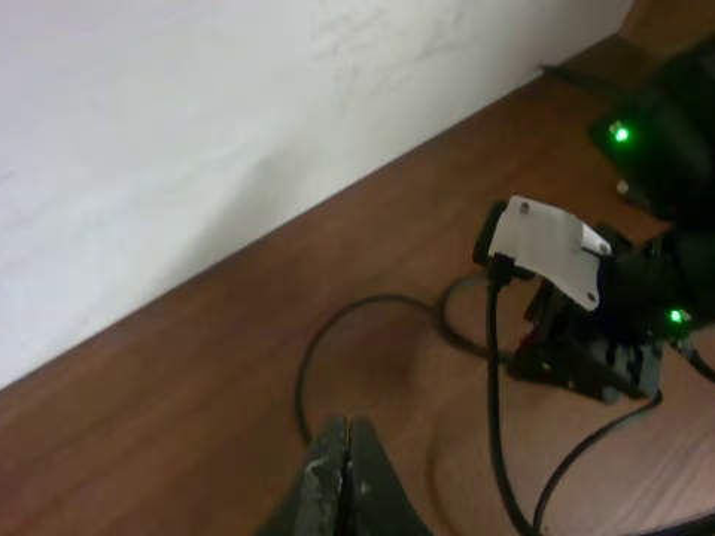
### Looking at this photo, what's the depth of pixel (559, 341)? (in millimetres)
288

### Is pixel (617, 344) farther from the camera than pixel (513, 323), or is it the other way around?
pixel (513, 323)

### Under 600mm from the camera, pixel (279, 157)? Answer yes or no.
Yes

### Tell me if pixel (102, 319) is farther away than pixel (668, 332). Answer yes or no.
Yes

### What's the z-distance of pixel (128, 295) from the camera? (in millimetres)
431

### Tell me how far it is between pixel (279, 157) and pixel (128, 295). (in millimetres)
183

